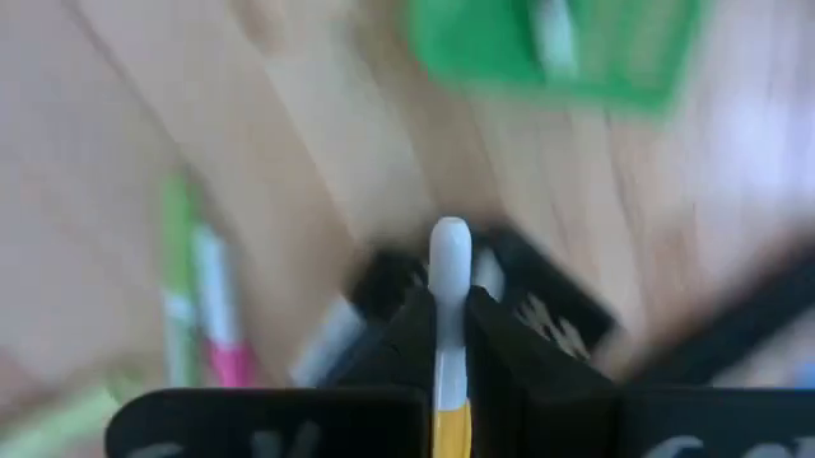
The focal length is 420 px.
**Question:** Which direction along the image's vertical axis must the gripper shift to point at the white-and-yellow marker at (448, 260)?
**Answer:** Up, in its own frame.

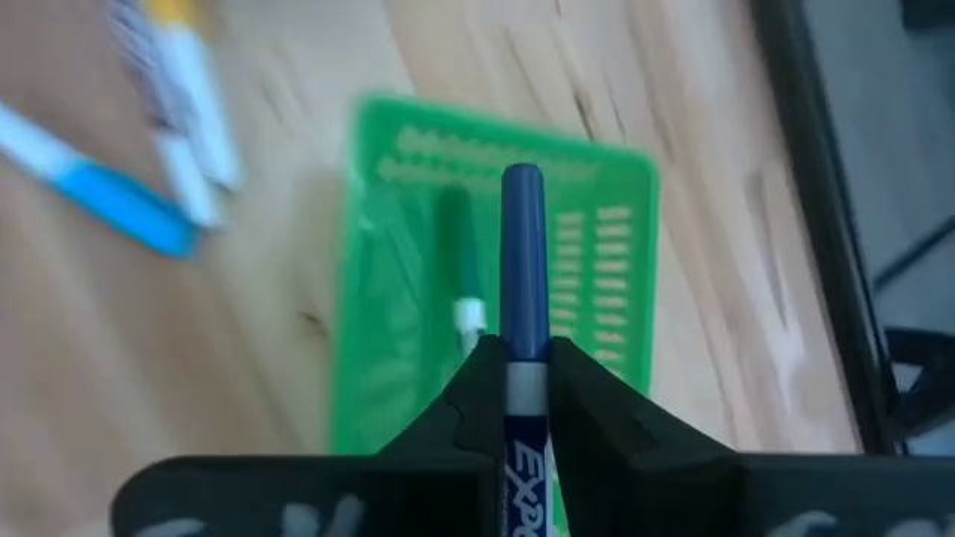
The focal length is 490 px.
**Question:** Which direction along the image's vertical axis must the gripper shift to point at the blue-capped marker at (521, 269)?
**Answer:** Up, in its own frame.

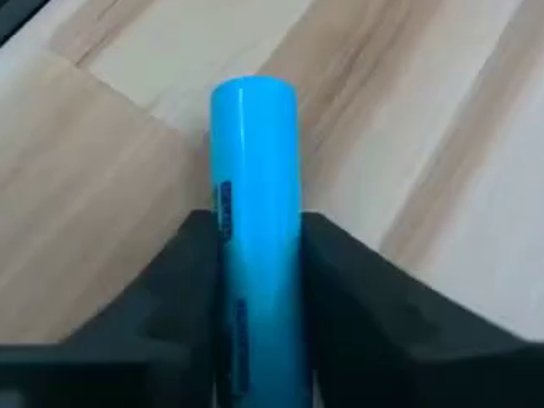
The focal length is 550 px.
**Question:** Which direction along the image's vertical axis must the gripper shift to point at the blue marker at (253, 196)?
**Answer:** Up, in its own frame.

